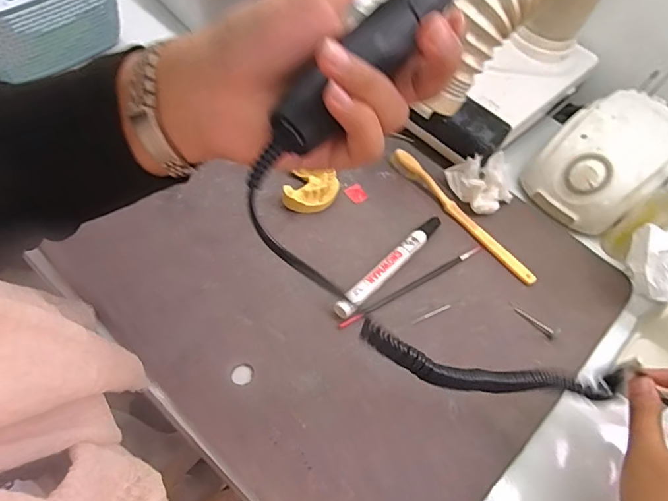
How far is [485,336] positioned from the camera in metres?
0.408

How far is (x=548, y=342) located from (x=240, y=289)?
0.273 meters

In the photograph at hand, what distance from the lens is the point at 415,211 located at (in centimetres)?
46.7

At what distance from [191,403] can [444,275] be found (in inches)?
9.95

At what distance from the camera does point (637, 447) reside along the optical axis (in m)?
0.308

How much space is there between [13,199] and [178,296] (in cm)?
13.8

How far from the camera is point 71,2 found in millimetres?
462

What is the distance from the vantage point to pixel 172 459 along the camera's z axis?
0.382m

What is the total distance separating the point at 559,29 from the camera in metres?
0.510

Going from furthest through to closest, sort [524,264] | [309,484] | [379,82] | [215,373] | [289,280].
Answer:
[524,264] → [289,280] → [215,373] → [309,484] → [379,82]

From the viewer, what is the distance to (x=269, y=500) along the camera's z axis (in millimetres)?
298

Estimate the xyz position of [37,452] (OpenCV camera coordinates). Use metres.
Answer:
(-0.134, 0.091, 0.183)

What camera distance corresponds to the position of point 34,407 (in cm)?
17.8

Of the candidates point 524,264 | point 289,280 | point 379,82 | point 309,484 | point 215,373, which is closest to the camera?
point 379,82

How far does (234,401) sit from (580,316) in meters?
0.321

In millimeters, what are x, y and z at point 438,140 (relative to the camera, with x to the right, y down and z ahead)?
(104, -110, 494)

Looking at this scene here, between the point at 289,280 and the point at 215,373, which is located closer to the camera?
the point at 215,373

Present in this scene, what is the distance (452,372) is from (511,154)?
0.356 metres

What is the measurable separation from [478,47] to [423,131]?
0.415 feet

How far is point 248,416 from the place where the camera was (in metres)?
0.329

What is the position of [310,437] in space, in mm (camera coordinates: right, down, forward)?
(-18, 142, 329)

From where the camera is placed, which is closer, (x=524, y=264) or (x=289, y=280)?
(x=289, y=280)
